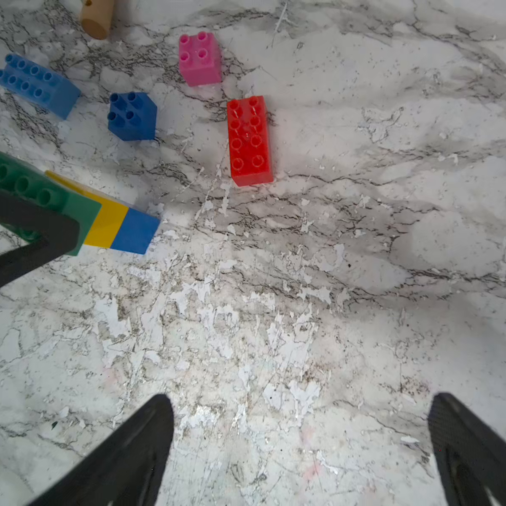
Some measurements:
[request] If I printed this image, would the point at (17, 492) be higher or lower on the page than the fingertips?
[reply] In the image, the point at (17, 492) appears lower than the fingertips.
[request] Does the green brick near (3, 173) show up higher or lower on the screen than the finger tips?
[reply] The green brick near (3, 173) is higher in the picture.
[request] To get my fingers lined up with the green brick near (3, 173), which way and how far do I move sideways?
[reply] That's 15.1 cm left.
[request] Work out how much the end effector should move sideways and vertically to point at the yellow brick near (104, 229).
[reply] About 13.0 cm left and 1.4 cm up.
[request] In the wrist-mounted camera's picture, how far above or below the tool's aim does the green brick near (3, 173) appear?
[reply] Just 5.6 cm up.
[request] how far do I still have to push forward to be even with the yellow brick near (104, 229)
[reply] The yellow brick near (104, 229): 11.6 cm.
